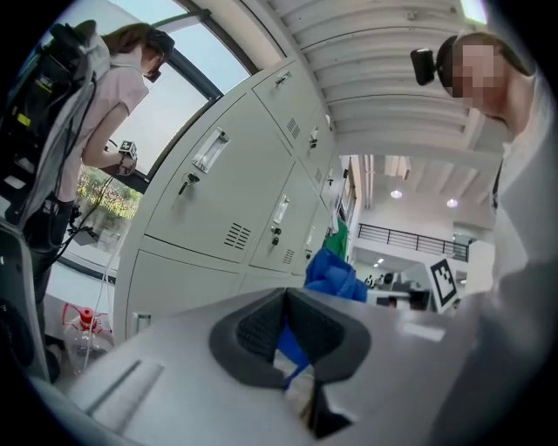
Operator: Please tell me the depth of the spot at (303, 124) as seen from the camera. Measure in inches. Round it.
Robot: ~19 inches.
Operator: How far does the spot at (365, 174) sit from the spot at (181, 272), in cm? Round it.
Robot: ~568 centimetres.
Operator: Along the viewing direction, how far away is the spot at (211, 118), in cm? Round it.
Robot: ~23 centimetres.
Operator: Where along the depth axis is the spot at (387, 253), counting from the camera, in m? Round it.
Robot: ~4.83 metres.
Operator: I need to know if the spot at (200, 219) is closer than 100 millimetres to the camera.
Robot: No.
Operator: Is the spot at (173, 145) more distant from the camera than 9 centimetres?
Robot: Yes.
